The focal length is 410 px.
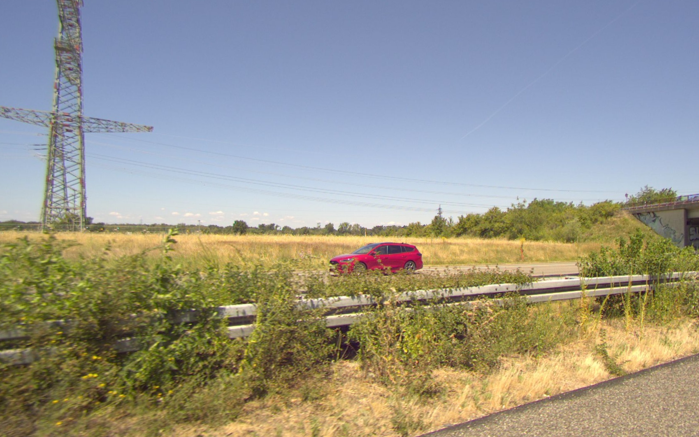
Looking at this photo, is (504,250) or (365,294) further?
(504,250)

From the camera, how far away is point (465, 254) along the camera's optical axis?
32.5m

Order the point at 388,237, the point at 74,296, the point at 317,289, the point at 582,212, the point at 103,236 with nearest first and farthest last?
the point at 74,296
the point at 317,289
the point at 103,236
the point at 388,237
the point at 582,212

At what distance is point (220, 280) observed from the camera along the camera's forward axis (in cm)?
393

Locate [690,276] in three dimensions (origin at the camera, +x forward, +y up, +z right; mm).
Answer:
(7306, -1036, 6389)

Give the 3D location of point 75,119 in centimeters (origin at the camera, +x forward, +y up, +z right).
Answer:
(8222, 1864, -5355)

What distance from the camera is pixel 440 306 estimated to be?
190 inches

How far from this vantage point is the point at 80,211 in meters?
81.4

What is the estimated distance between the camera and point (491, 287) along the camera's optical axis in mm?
5426

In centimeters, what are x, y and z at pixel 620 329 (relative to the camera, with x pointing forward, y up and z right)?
(593, -161, 410)

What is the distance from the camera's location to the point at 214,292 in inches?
152

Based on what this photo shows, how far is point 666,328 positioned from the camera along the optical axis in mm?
6150

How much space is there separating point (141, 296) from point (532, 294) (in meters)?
5.02

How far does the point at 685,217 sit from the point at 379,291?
67.5 m

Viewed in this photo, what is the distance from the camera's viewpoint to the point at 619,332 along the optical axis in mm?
5629

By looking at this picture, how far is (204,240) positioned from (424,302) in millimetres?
24440

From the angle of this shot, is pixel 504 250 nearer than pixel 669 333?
No

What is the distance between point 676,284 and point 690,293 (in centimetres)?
39

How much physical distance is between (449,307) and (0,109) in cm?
9941

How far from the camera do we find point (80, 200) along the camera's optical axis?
268ft

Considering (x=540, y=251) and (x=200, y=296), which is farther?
(x=540, y=251)

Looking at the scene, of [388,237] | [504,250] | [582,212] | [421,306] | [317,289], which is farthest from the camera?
[582,212]

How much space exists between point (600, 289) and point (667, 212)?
61279 millimetres
